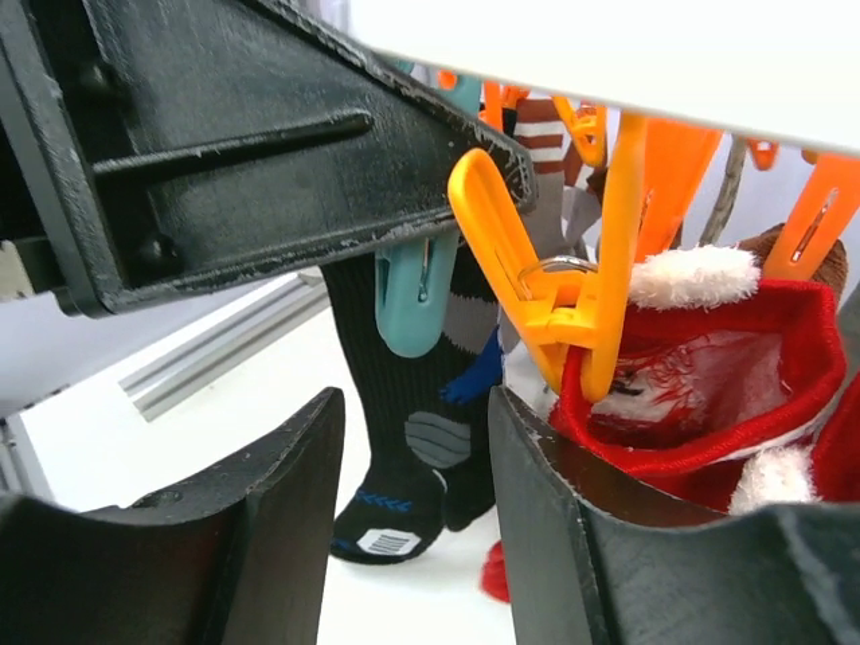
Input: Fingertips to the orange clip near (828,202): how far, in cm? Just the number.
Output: 15.2
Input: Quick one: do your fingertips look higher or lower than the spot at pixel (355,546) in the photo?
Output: higher
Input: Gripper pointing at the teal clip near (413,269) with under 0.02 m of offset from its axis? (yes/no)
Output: no
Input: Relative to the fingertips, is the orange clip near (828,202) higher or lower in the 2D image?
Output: higher
